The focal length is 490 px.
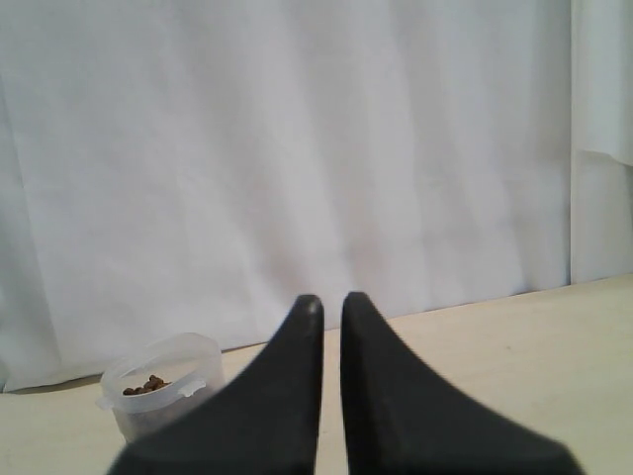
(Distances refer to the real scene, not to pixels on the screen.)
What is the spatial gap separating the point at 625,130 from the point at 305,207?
1.501ft

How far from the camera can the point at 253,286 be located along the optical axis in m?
0.734

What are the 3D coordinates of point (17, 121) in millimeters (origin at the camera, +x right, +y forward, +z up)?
(-390, 644, 127)

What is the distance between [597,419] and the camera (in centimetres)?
46.9

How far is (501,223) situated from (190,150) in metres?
0.469

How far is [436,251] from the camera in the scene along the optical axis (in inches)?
29.22

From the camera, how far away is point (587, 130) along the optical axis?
2.249 ft

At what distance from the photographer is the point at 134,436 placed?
1.150 ft

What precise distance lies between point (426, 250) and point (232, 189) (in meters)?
0.304

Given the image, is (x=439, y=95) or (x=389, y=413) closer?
(x=389, y=413)

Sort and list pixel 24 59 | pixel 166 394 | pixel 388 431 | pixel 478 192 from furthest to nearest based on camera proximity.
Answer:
pixel 478 192
pixel 24 59
pixel 166 394
pixel 388 431

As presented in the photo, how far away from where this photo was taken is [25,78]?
0.631 meters

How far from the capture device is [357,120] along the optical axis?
2.233 feet

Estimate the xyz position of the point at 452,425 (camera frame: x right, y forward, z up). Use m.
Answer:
(0.017, 0.062, -0.026)

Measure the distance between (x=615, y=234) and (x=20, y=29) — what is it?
87.6cm

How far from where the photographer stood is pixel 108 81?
2.102 feet

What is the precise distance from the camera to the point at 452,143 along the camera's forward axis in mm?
700

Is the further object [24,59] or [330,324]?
[330,324]

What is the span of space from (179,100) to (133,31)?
0.326 feet

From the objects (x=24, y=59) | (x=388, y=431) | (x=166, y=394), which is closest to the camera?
(x=388, y=431)

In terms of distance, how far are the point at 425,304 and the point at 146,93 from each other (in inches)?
20.06

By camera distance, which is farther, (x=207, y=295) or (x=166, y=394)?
(x=207, y=295)

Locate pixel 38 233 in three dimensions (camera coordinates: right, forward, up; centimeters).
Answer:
(-38.4, 68.3, -2.0)
